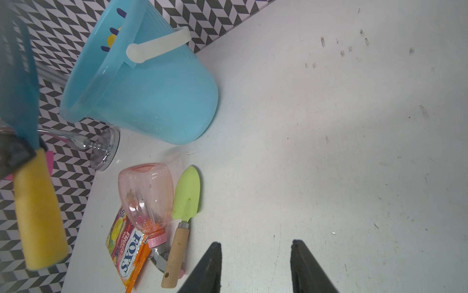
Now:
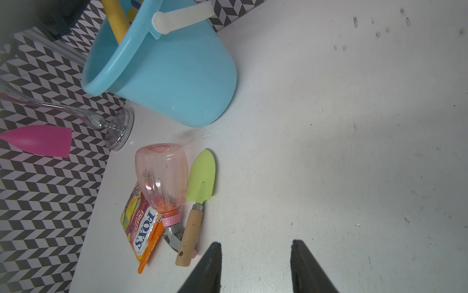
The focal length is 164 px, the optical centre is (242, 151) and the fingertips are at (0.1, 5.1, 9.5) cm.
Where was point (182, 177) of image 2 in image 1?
[167, 195]
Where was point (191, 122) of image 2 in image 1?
[175, 140]
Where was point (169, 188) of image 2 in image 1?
[154, 207]
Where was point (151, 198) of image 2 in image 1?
[136, 220]
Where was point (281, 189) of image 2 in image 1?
[263, 202]
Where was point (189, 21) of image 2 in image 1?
[164, 49]
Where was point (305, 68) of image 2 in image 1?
[280, 84]
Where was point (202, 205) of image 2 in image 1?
[188, 223]
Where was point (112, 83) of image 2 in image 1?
[92, 109]
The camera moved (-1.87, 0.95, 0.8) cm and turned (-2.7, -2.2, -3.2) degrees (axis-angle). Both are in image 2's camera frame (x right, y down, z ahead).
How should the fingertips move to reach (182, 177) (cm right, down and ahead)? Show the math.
Same point in image 1: (167, 195)
Lens distortion: small
With the camera's turn undone = (167, 195) rotated by (2.7, 2.2, 3.2) degrees = (173, 182)
Shift in x = 173 - 182 = -9 px, too small to triangulate
Depth ≈ 30.9 cm
Right of the camera ≈ -11.4 cm
Down from the camera ≈ 4.6 cm
From the fingertips = (right, down, depth) - fingertips = (-11.4, 4.6, 30.9) - (0.1, 5.1, 9.5) = (-11.5, -0.5, 21.4) cm
Between the fingers? no
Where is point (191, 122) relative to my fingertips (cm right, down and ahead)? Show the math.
Same point in image 1: (175, 140)
Lens distortion: small
With the camera's turn undone = (175, 140) rotated by (2.7, 2.2, 3.2) degrees = (183, 129)
Shift in x = 183 - 191 = -8 px, too small to triangulate
Depth ≈ 32.0 cm
Right of the camera ≈ -10.1 cm
Down from the camera ≈ -5.4 cm
From the fingertips = (right, down, depth) - fingertips = (-10.1, -5.4, 32.0) - (0.1, 5.1, 9.5) = (-10.2, -10.5, 22.5) cm
Between the fingers? no
